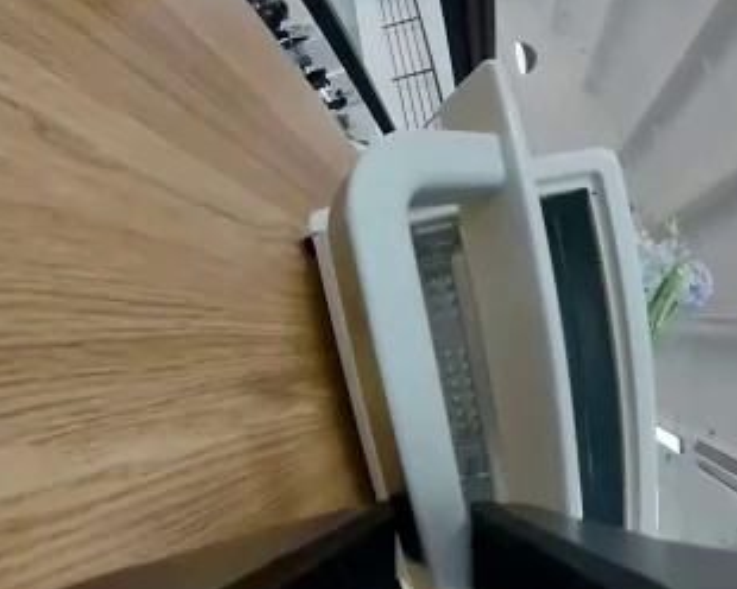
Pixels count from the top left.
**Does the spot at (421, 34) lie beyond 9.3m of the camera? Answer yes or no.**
No.

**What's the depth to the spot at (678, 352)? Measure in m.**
3.80

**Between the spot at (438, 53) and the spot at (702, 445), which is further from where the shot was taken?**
spot at (438, 53)

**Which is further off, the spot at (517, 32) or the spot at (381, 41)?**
spot at (381, 41)

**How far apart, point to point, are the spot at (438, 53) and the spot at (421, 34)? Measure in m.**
0.65

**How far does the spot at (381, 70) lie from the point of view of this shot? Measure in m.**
6.97

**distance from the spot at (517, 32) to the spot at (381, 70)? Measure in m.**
2.80

